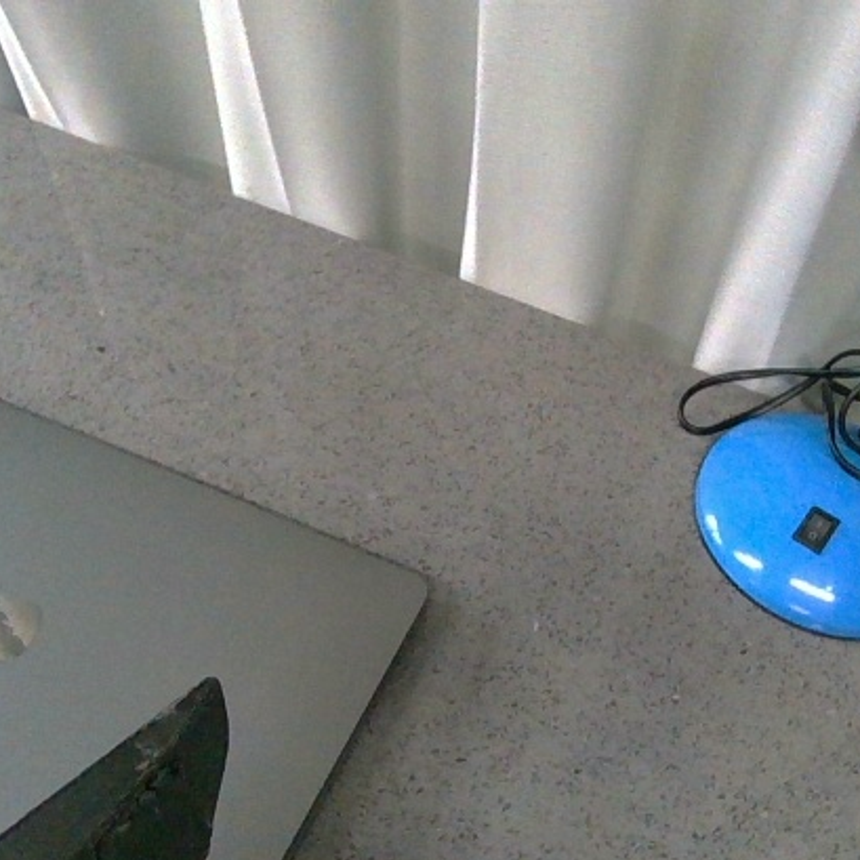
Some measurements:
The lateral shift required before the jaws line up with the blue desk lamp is six inches right.
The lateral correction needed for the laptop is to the left.
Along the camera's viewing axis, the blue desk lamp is sixteen inches out.
